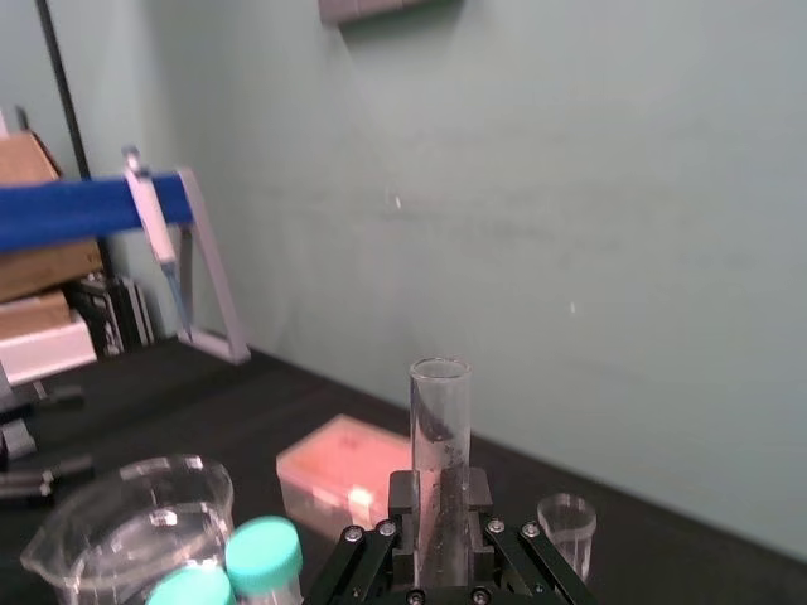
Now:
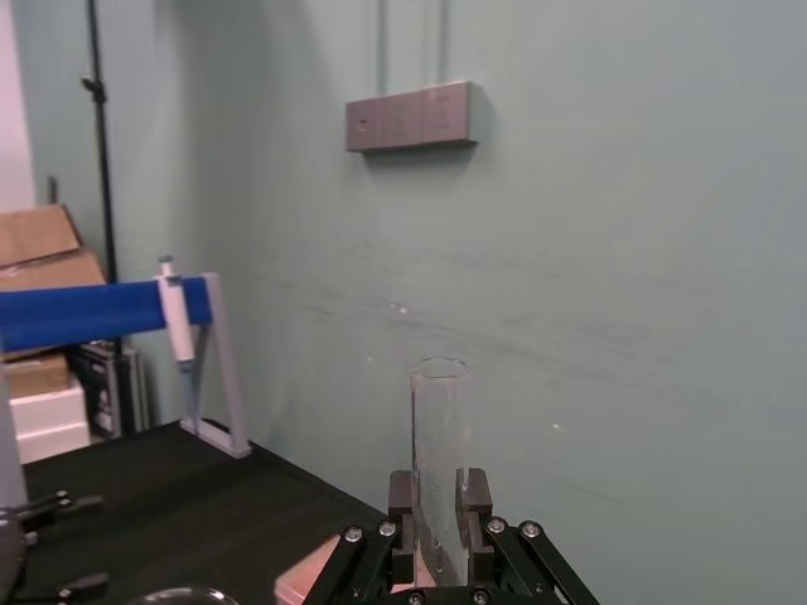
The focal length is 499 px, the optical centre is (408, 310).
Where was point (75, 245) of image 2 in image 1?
[53, 175]
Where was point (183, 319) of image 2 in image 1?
[158, 217]
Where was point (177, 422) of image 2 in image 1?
[174, 337]
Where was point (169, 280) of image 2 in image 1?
[137, 175]
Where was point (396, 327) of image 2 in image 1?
[392, 220]
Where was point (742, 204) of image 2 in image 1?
[778, 21]
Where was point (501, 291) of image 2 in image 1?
[500, 166]
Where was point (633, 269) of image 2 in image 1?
[647, 120]
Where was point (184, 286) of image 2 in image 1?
[155, 182]
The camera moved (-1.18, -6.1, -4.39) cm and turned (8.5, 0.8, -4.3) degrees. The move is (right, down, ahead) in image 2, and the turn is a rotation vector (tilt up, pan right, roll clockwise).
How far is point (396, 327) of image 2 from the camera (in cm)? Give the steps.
In image 1: (392, 220)
Lens distortion: small
Without the rotation = (392, 220) rotated by (-8.5, -0.8, 4.3) degrees = (389, 294)
Disparity in y = 294 − 327 = -33 px
Pixels from centre = 294 − 310 = -16 px
Depth = (focal length × move down − pixels from centre × move ahead) ÷ disparity = (499 × (-6.1) − (-16) × (-4.39)) ÷ (-33) = (-3043.9 − 70.24) ÷ (-33) = -3114.14 ÷ (-33) = 94.4 cm
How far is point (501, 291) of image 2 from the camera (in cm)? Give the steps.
In image 1: (500, 166)
Lens distortion: small
Without the rotation = (500, 166) rotated by (-8.5, -0.8, 4.3) degrees = (498, 250)
Disparity in y = 250 − 291 = -41 px
Pixels from centre = 250 − 310 = -60 px
Depth = (focal length × move down − pixels from centre × move ahead) ÷ disparity = (499 × (-6.1) − (-60) × (-4.39)) ÷ (-41) = (-3043.9 − 263.4) ÷ (-41) = -3307.3 ÷ (-41) = 80.7 cm
